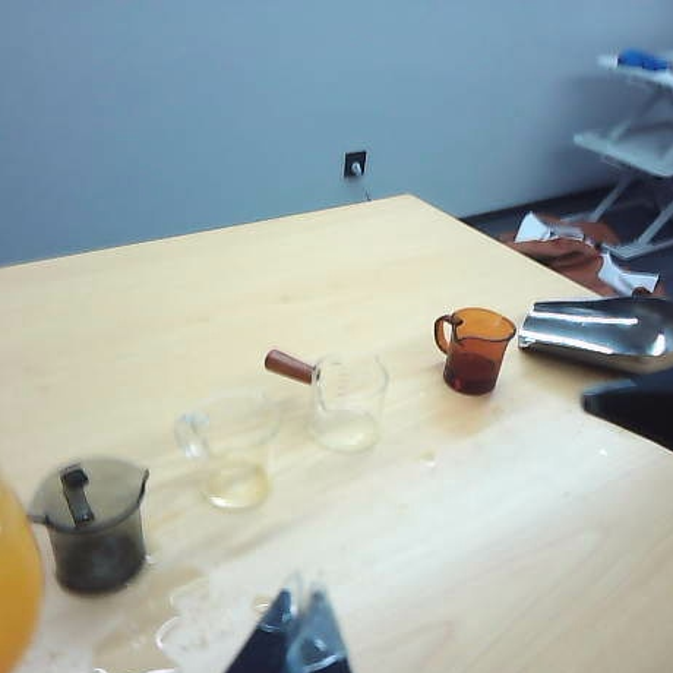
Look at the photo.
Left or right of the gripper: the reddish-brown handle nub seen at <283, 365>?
left
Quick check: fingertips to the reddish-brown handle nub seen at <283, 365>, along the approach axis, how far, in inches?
15.8
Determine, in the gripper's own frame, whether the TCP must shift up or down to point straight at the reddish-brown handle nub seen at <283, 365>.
down
